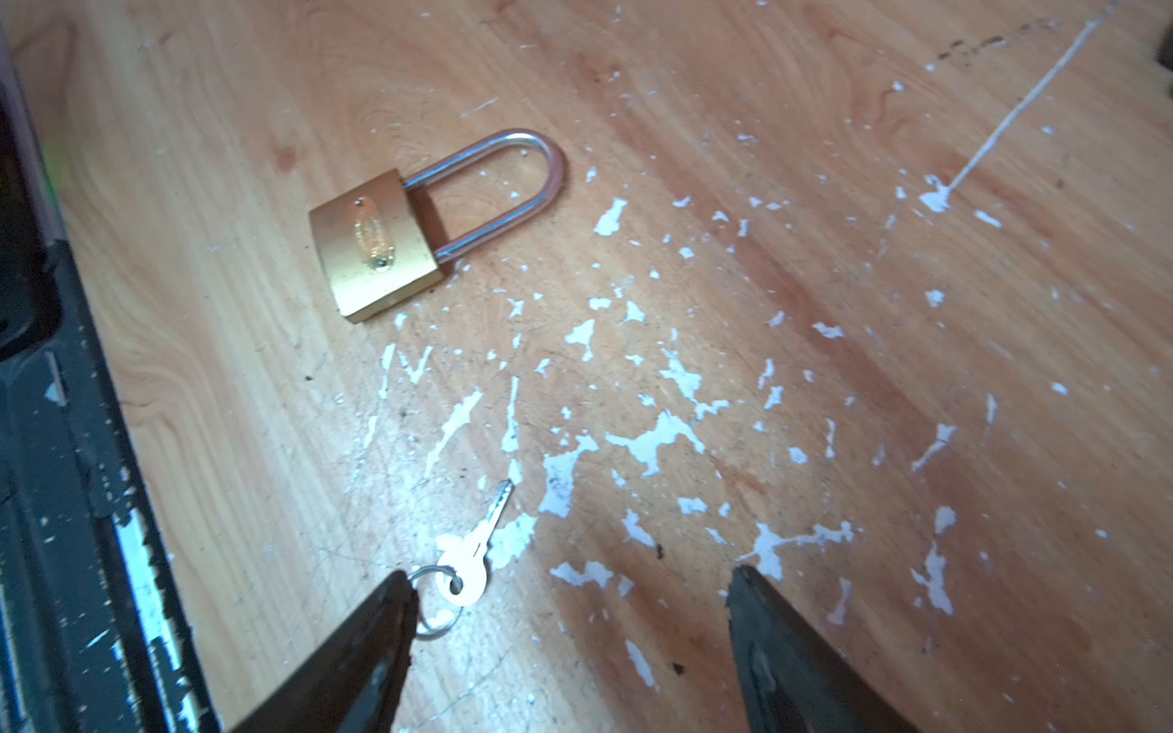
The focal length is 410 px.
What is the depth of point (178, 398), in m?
0.185
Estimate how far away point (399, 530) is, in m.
0.162
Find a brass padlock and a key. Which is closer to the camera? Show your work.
Brass padlock: at (380, 263), depth ≈ 17.8 cm
Key: at (466, 558), depth ≈ 15.7 cm
Compare the depths: 15.7 < 17.8
Answer: key
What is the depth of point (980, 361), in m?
0.159
